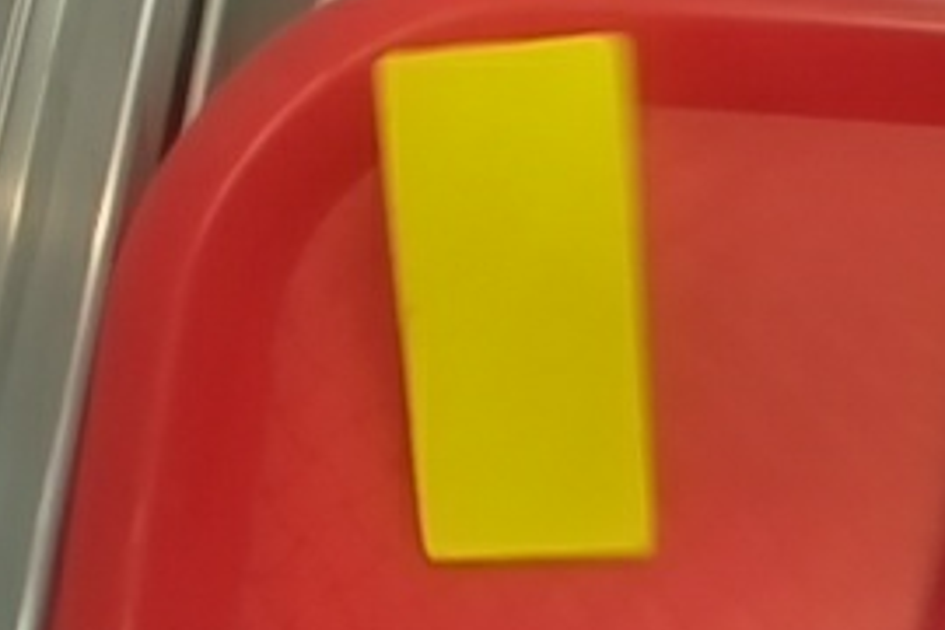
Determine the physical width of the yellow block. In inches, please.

1.2

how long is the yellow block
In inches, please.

2.5

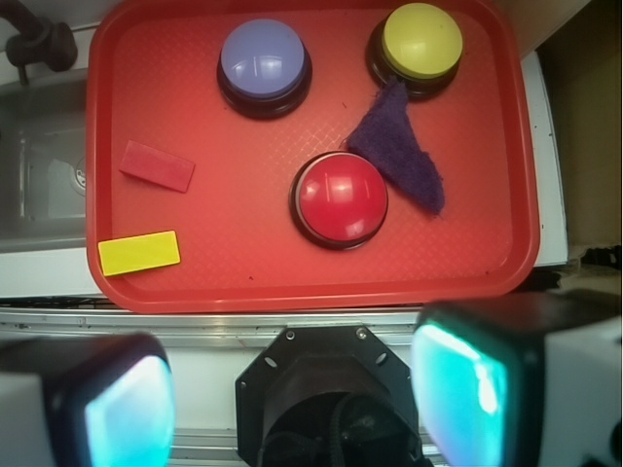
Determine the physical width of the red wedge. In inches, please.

1.1

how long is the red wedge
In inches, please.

2.4

